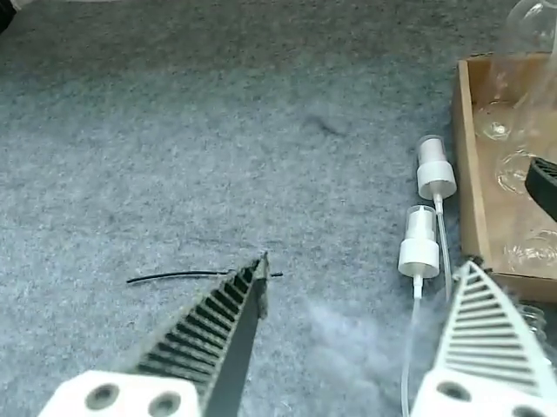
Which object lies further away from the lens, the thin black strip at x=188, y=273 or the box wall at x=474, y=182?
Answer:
That would be the thin black strip.
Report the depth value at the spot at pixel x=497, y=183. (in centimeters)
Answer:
Around 25.9 centimeters.
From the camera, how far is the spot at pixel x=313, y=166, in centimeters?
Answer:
I'd say 29.5 centimeters.
